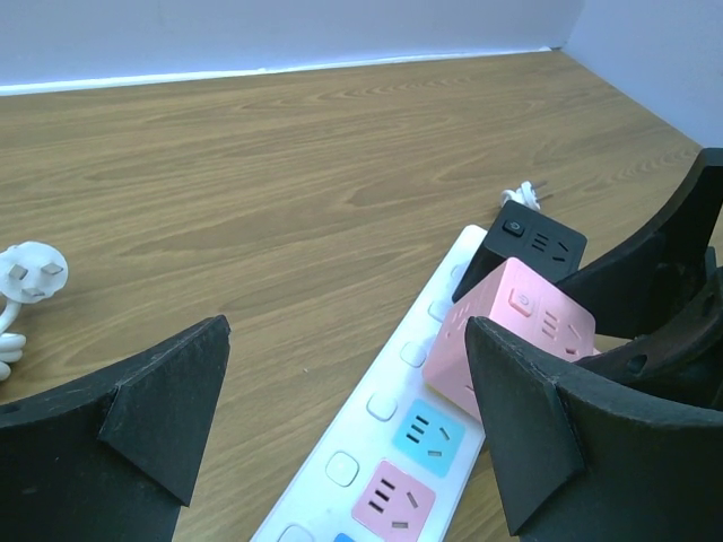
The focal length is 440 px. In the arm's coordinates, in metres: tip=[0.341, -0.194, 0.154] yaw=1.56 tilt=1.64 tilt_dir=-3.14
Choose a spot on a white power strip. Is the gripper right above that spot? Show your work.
White power strip: at (385, 474)
Going straight down, the gripper lands at: (318, 452)
Gap right in the image ≈ 0.036 m
Gap up in the image ≈ -0.010 m
Image right, in the arm's axes = (cos(yaw), sin(yaw)) = (cos(1.56), sin(1.56)) = (0.011, 1.000)
Image up, in the arm's axes = (-sin(yaw), cos(yaw)) = (-1.000, 0.011)
Move = gap right · image right + gap up · image up = 0.036 · (0.011, 1.000) + (-0.010) · (-1.000, 0.011) = (0.010, 0.036) m
Target = tip + move = (0.341, -0.194) + (0.010, 0.036) = (0.351, -0.158) m
Distance to move = √(0.010² + 0.036²) = 0.037 m
Lined up (within 0.02 m)? 0.037 ≥ 0.02, so no
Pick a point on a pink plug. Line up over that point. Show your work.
Pink plug: at (513, 296)
Going straight down, the gripper lands at: (318, 452)
Gap right in the image ≈ 0.083 m
Gap up in the image ≈ 0.049 m
Image right, in the arm's axes = (cos(yaw), sin(yaw)) = (cos(1.56), sin(1.56)) = (0.011, 1.000)
Image up, in the arm's axes = (-sin(yaw), cos(yaw)) = (-1.000, 0.011)
Move = gap right · image right + gap up · image up = 0.083 · (0.011, 1.000) + 0.049 · (-1.000, 0.011) = (-0.048, 0.084) m
Target = tip + move = (0.341, -0.194) + (-0.048, 0.084) = (0.293, -0.110) m
Distance to move = √((-0.048)² + 0.084²) = 0.097 m
Lined up before the move (within 0.02 m)? 0.097 ≥ 0.02, so no
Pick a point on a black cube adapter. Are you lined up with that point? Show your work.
Black cube adapter: at (523, 234)
Going straight down, the gripper lands at: (318, 452)
Gap right in the image ≈ 0.117 m
Gap up in the image ≈ 0.121 m
Image right, in the arm's axes = (cos(yaw), sin(yaw)) = (cos(1.56), sin(1.56)) = (0.011, 1.000)
Image up, in the arm's axes = (-sin(yaw), cos(yaw)) = (-1.000, 0.011)
Move = gap right · image right + gap up · image up = 0.117 · (0.011, 1.000) + 0.121 · (-1.000, 0.011) = (-0.120, 0.118) m
Target = tip + move = (0.341, -0.194) + (-0.120, 0.118) = (0.221, -0.076) m
Distance to move = √((-0.120)² + 0.118²) = 0.168 m
Lined up (within 0.02 m)? 0.168 ≥ 0.02, so no
